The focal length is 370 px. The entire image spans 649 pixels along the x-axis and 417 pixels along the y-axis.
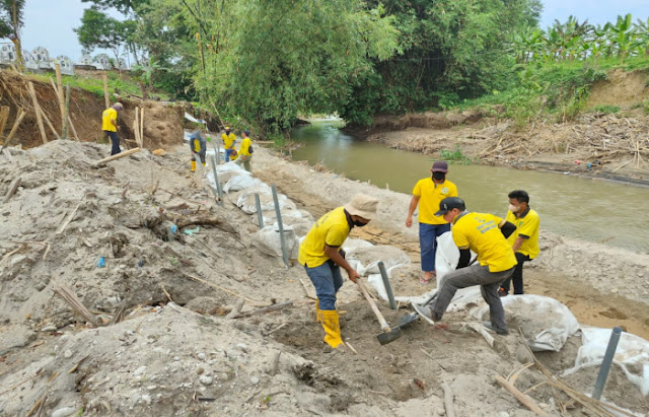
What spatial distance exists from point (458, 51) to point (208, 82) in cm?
1315

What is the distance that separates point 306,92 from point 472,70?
10.7 m

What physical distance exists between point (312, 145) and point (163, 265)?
17.4 meters

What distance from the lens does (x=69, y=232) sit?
3988 millimetres

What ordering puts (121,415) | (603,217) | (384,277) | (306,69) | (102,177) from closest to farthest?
(121,415) < (384,277) < (102,177) < (603,217) < (306,69)

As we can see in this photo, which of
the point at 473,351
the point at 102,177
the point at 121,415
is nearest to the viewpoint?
the point at 121,415

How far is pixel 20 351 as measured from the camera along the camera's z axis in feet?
9.47

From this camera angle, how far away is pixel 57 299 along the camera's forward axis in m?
3.36

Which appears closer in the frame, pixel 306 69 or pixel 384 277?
pixel 384 277

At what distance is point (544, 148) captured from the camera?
13.8 meters

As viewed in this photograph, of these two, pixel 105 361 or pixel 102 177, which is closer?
pixel 105 361

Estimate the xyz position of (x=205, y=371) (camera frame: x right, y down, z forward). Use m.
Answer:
(-0.69, 0.94, 2.15)

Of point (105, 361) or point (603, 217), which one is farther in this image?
point (603, 217)

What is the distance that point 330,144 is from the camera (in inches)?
835

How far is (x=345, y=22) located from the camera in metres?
15.5

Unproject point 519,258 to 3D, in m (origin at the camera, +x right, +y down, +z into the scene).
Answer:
(2.07, 0.53, 3.98)

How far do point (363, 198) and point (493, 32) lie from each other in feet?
78.8

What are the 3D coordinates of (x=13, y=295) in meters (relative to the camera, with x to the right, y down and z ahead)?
(-2.83, 0.79, 3.41)

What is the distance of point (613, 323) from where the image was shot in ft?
14.6

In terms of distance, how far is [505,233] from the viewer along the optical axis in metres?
3.95

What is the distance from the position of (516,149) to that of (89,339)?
15237 mm

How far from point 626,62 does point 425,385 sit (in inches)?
795

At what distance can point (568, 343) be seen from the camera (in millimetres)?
3477
